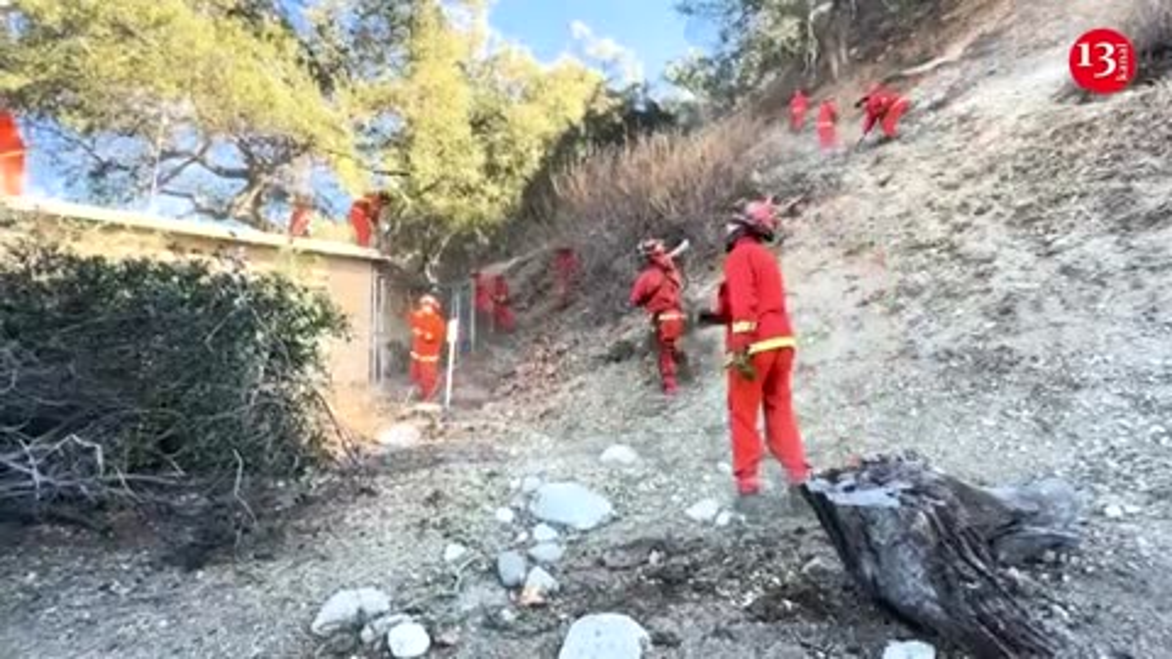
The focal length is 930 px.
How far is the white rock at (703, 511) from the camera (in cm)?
524.6
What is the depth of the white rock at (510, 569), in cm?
454.7
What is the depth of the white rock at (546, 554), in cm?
478.9
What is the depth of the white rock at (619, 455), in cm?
673.8
